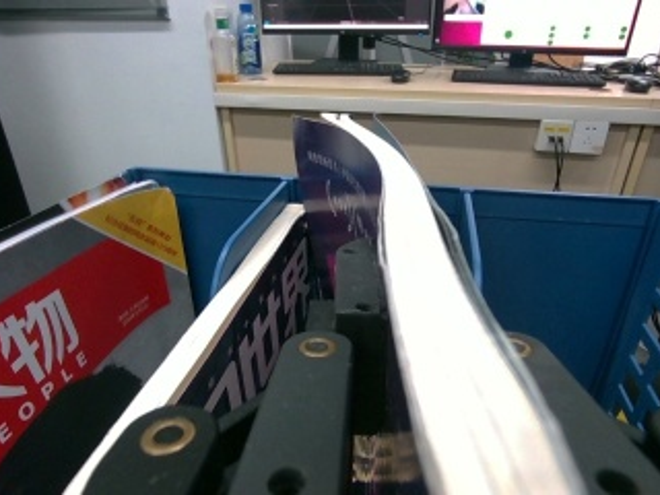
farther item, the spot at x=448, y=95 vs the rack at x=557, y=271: The spot at x=448, y=95
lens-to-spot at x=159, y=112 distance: 55 inches
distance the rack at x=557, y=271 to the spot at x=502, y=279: 1 inch
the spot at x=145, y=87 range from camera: 54 inches
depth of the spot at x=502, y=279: 8 inches
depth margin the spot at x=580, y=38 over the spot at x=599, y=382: 45 inches
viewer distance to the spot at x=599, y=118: 45 inches
